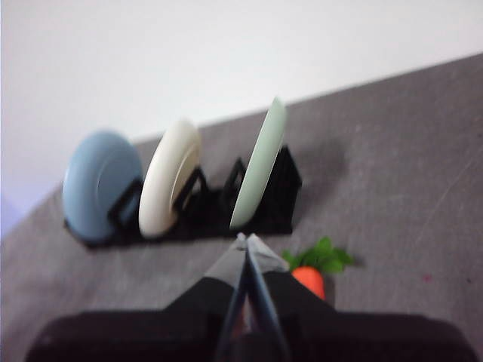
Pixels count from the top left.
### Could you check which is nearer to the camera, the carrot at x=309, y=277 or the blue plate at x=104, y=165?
The carrot is nearer.

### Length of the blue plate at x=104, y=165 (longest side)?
around 17.3 centimetres

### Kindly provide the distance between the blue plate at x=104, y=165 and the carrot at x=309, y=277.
Estimated: 36.0 centimetres.

